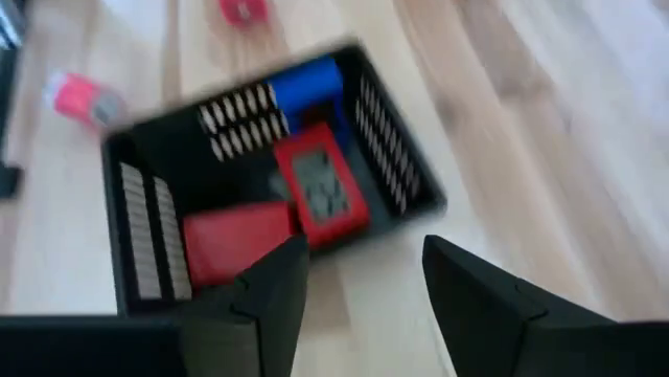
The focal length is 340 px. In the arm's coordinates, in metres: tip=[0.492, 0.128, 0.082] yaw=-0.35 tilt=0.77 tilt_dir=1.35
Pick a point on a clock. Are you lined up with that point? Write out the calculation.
Clock: pixel (332, 213)
Where the gripper would land if lowered vertically: (372, 286)
Gap right in the image ≈ -0.019 m
Gap up in the image ≈ 0.034 m
Image right, in the arm's axes = (cos(yaw), sin(yaw)) = (cos(-0.35), sin(-0.35)) = (0.939, -0.343)
Image up, in the arm's axes = (-sin(yaw), cos(yaw)) = (0.343, 0.939)
Move = gap right · image right + gap up · image up = -0.019 · (0.939, -0.343) + 0.034 · (0.343, 0.939) = (-0.006, 0.038) m
Goal = tip + move = (0.492, 0.128) + (-0.006, 0.038) = (0.486, 0.166) m
Length of the move = √((-0.006)² + 0.038²) = 0.038 m
Lined up (within 0.02 m)? 0.038 ≥ 0.02, so no
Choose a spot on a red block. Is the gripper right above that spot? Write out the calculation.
Red block: pixel (233, 236)
Where the gripper would land if lowered vertically: (372, 286)
Gap right in the image ≈ -0.073 m
Gap up in the image ≈ 0.023 m
Image right, in the arm's axes = (cos(yaw), sin(yaw)) = (cos(-0.35), sin(-0.35)) = (0.939, -0.343)
Image up, in the arm's axes = (-sin(yaw), cos(yaw)) = (0.343, 0.939)
Move = gap right · image right + gap up · image up = -0.073 · (0.939, -0.343) + 0.023 · (0.343, 0.939) = (-0.061, 0.047) m
Goal = tip + move = (0.492, 0.128) + (-0.061, 0.047) = (0.431, 0.175) m
Length of the move = √((-0.061)² + 0.047²) = 0.077 m
Lined up (within 0.02 m)? 0.077 ≥ 0.02, so no
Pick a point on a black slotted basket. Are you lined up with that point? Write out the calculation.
Black slotted basket: pixel (184, 156)
Where the gripper would land if lowered vertically: (372, 286)
Gap right in the image ≈ -0.110 m
Gap up in the image ≈ 0.073 m
Image right, in the arm's axes = (cos(yaw), sin(yaw)) = (cos(-0.35), sin(-0.35)) = (0.939, -0.343)
Image up, in the arm's axes = (-sin(yaw), cos(yaw)) = (0.343, 0.939)
Move = gap right · image right + gap up · image up = -0.110 · (0.939, -0.343) + 0.073 · (0.343, 0.939) = (-0.078, 0.106) m
Goal = tip + move = (0.492, 0.128) + (-0.078, 0.106) = (0.414, 0.234) m
Length of the move = √((-0.078)² + 0.106²) = 0.132 m
Lined up (within 0.02 m)? 0.132 ≥ 0.02, so no
